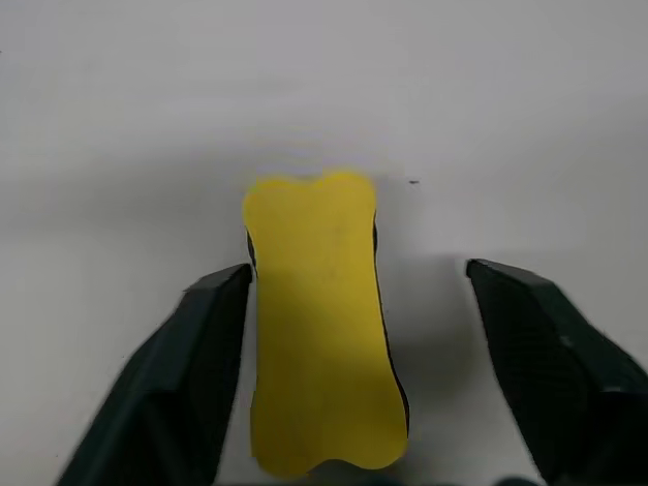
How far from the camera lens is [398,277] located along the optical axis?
113 mm

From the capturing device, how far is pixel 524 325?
7.7cm

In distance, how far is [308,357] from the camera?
0.291ft

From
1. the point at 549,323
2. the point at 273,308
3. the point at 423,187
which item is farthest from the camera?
the point at 423,187

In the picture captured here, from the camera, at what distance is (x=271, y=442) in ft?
0.28

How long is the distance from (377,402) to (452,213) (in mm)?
58

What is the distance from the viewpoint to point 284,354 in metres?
0.09

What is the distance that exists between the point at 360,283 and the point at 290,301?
0.053 ft

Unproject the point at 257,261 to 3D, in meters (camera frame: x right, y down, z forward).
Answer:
(-0.016, 0.004, 0.096)

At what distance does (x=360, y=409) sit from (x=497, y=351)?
3.2 centimetres

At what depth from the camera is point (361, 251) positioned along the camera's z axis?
0.315ft

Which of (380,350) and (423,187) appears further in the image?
(423,187)

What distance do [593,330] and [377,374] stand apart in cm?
4.1

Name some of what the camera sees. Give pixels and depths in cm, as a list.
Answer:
- yellow eraser (319, 315): 9.1 cm

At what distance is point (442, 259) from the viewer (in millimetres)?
114

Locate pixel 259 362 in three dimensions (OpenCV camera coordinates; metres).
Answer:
(-0.014, 0.026, 0.089)

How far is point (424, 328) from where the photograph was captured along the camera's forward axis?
0.354ft

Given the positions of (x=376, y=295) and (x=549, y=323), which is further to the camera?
(x=376, y=295)
